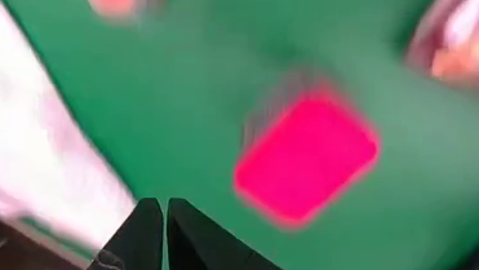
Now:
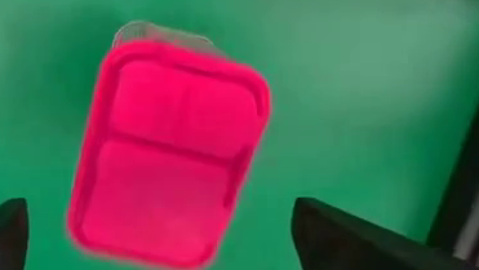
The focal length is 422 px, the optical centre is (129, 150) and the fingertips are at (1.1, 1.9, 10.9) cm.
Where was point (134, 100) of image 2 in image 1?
[304, 129]
